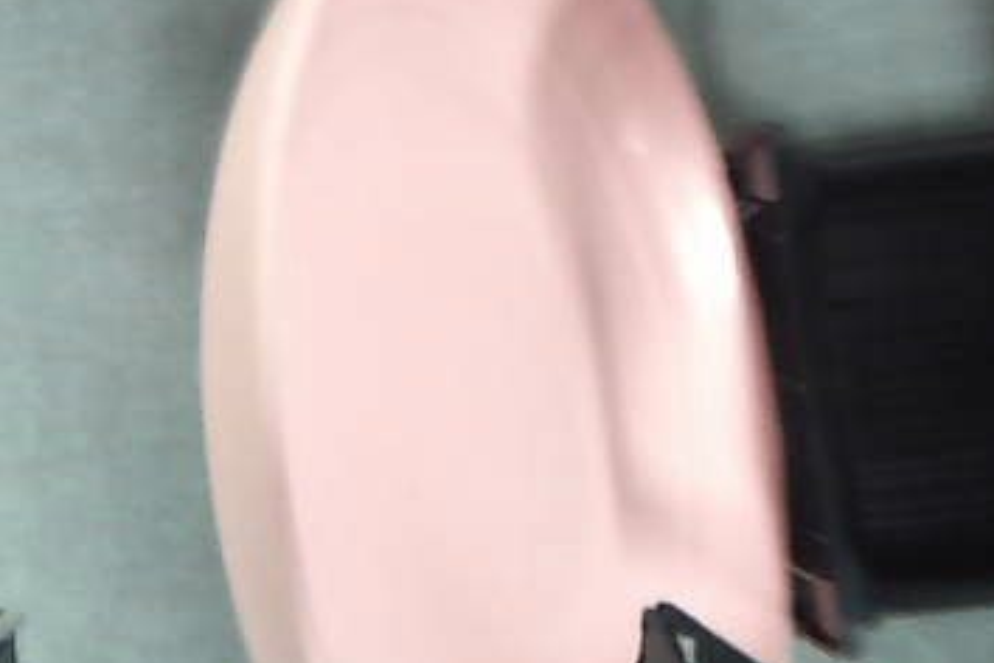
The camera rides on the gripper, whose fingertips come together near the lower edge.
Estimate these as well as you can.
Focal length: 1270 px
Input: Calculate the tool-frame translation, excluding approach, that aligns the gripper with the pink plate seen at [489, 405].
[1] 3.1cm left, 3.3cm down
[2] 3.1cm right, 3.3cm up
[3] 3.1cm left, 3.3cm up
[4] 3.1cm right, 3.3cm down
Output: [4] 3.1cm right, 3.3cm down
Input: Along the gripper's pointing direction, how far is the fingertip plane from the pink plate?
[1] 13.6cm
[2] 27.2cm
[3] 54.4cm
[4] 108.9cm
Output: [1] 13.6cm
